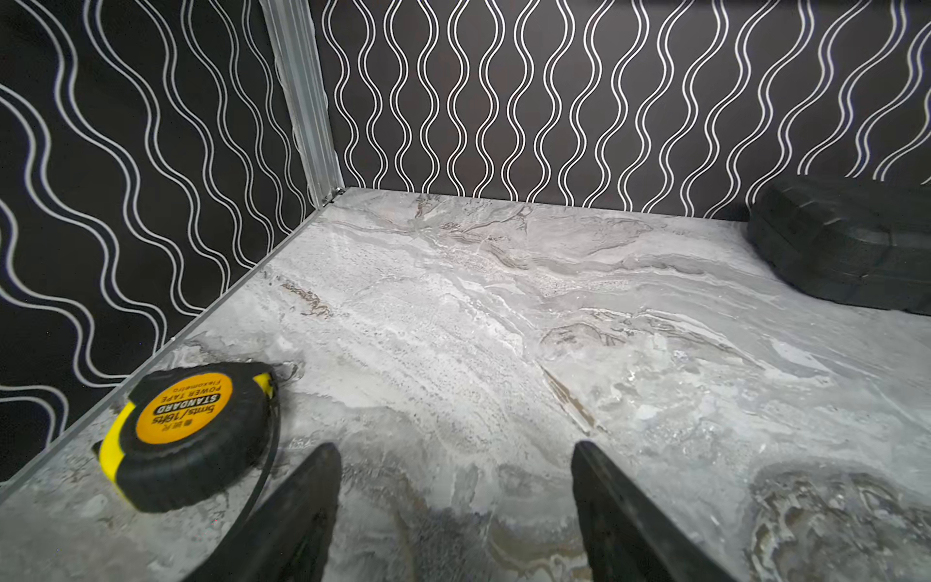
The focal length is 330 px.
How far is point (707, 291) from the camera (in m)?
0.30
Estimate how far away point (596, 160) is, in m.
0.45
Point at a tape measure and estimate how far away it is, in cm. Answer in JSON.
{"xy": [185, 437], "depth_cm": 15.2}
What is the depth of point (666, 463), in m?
0.18
